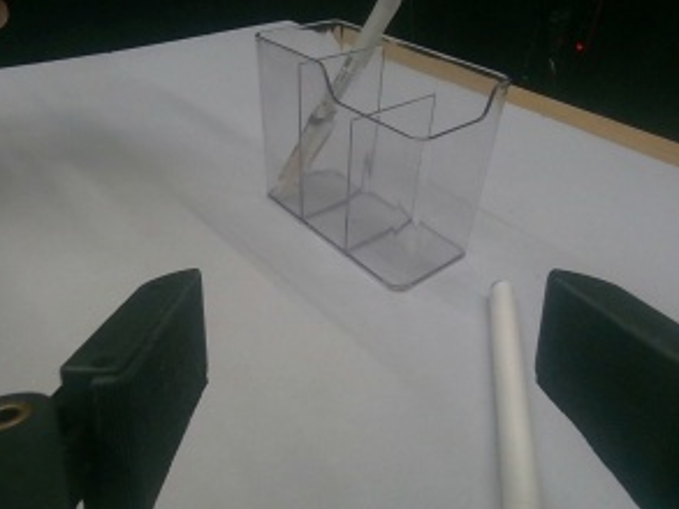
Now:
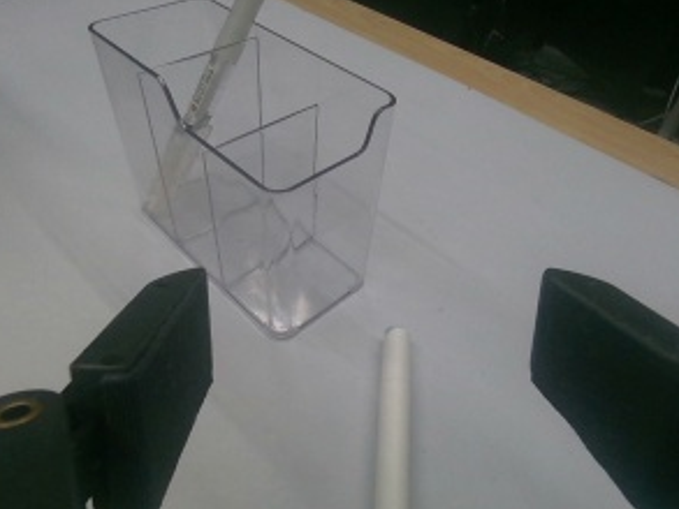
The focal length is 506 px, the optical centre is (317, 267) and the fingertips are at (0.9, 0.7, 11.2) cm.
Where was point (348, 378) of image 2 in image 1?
[459, 322]
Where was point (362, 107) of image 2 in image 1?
[478, 91]
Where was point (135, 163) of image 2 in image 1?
[272, 150]
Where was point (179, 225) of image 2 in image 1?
[305, 202]
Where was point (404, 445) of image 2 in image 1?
[520, 371]
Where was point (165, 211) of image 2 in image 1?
[293, 191]
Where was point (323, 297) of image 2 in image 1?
[432, 262]
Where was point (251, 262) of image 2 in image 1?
[370, 232]
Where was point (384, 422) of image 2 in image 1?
[499, 352]
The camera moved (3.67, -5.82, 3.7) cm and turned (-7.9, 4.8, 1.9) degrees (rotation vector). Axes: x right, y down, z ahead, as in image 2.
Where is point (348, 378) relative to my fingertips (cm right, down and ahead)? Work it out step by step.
In image 1: (459, 322)
Lens distortion: small
Corrected for the turn = (459, 322) rotated by (7.9, -4.8, -1.9) degrees = (414, 248)
Shift in y = 248 − 378 = -130 px
Pixels from centre = 248 − 267 = -19 px
Depth = (focal length × move down − pixels from centre × move ahead) ÷ shift = (506 × (-5.82) − (-19) × 3.7) ÷ (-130) = (-2944.92 − (-70.3)) ÷ (-130) = -2874.62 ÷ (-130) = 22.1 cm
Right of the camera = (x − centre x) × depth ÷ focal length = (348 − 317) × 22.1 ÷ 506 = 1.4 cm
Down from the camera = (y − centre y) × depth ÷ focal length = (378 − 267) × 22.1 ÷ 506 = 4.8 cm
From the fingertips = (right, down, depth) − fingertips = (1.4, 4.8, 22.1) − (0.9, 0.7, 11.2) = (0.5, 4.1, 10.9) cm
Is that point where the fingertips would close? no
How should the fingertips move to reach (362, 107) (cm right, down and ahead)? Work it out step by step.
In image 1: (478, 91)
Lens distortion: small
Corrected for the turn = (478, 91) rotated by (7.9, -4.8, -1.9) degrees = (433, 9)
Shift in y = 9 − 107 = -98 px
Pixels from centre = 9 − 267 = -258 px
Depth = (focal length × move down − pixels from centre × move ahead) ÷ shift = (506 × (-5.82) − (-258) × 3.7) ÷ (-98) = (-2944.92 − (-954.6)) ÷ (-98) = -1990.32 ÷ (-98) = 20.3 cm
Right of the camera = (x − centre x) × depth ÷ focal length = (362 − 317) × 20.3 ÷ 506 = 1.8 cm
Down from the camera = (y − centre y) × depth ÷ focal length = (107 − 267) × 20.3 ÷ 506 = -6.4 cm
From the fingertips = (right, down, depth) − fingertips = (1.8, -6.4, 20.3) − (0.9, 0.7, 11.2) = (0.9, -7.1, 9.1) cm
Is that point where the fingertips would close? no
